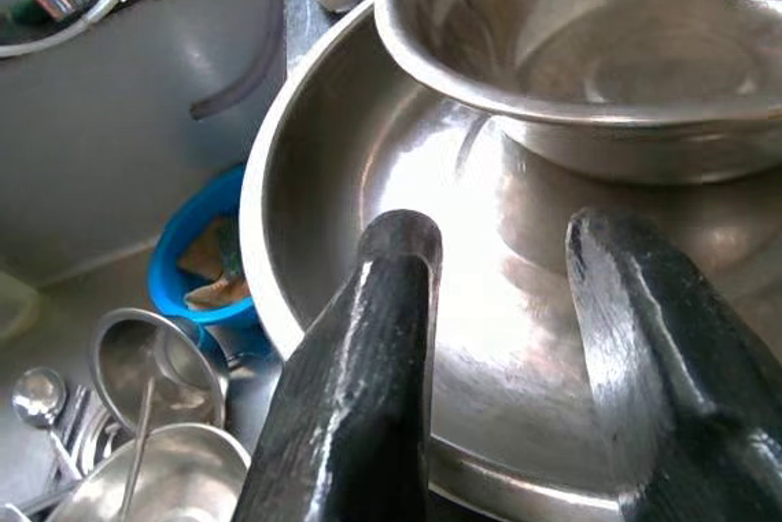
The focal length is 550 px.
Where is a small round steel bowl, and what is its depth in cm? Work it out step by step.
Position in the image: (135, 344)
Endpoints: (158, 315), (158, 426)
Size in pixels = 426 − 315 = 111 px
Actual size ≈ 7.8 cm
Distance = focal length × actual size / size in pixels = 550 × 7.8 / 111 = 38.6 cm
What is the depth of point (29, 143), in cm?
45.2
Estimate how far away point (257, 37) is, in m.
0.42
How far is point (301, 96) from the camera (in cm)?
16.6
